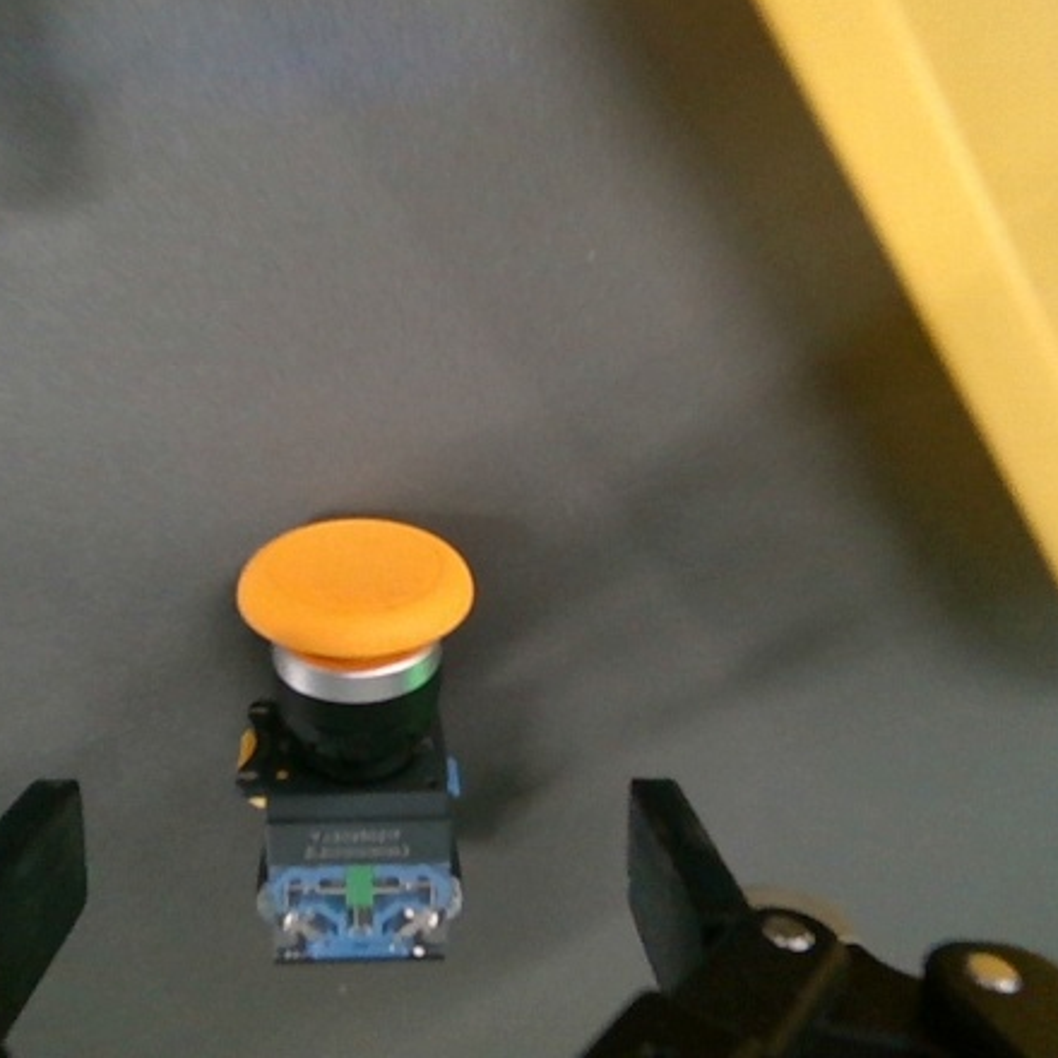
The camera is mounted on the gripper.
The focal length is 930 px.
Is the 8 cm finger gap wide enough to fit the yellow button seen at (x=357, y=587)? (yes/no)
Yes
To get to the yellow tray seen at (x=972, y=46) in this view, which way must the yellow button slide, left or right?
Right
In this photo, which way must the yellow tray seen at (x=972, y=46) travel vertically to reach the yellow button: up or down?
Down
